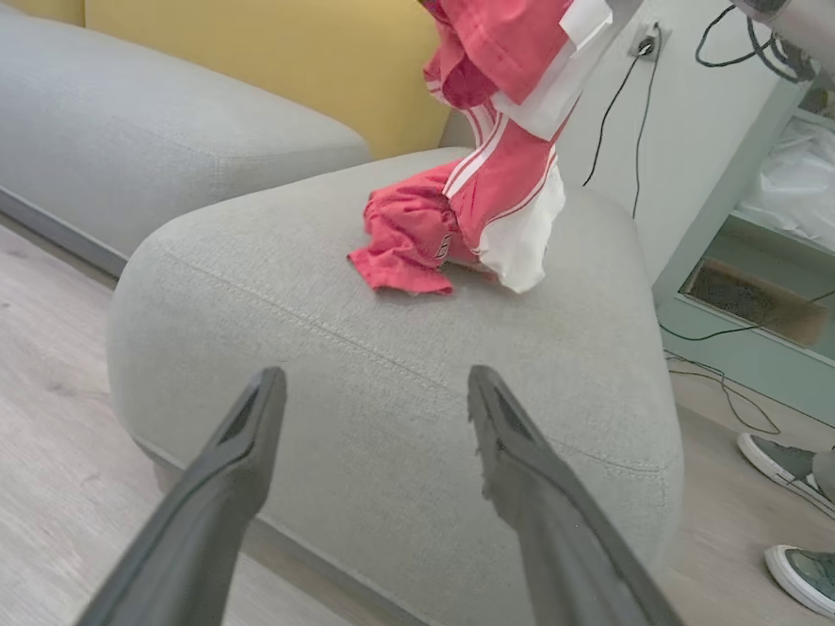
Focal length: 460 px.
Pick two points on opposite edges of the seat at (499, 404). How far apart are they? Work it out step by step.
Physical span ≈ 51.2 cm
Edge pixels: (176, 218), (680, 508)
Span in pixels = √((680 − 176)² + (508 − 218)²) = 581 px
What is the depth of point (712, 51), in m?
1.167
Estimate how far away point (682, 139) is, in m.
1.266
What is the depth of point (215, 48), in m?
1.211
